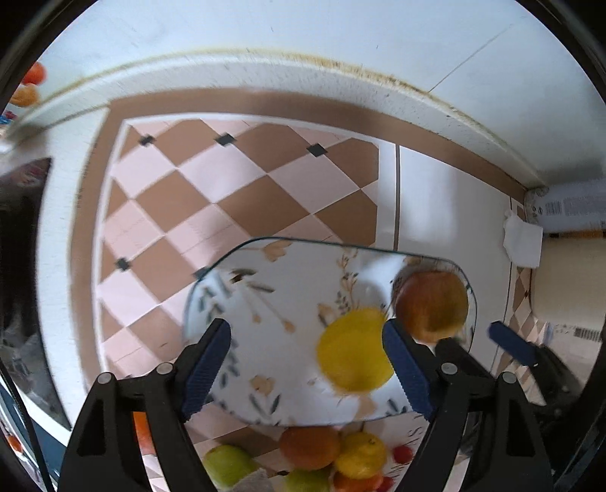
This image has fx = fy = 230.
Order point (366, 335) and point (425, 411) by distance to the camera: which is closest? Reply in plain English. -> Should be point (425, 411).
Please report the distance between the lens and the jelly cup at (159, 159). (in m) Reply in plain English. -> I don't see a jelly cup.
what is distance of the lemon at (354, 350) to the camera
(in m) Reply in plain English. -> It's roughly 0.141 meters from the lens.
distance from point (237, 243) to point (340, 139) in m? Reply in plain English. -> approx 0.137 meters
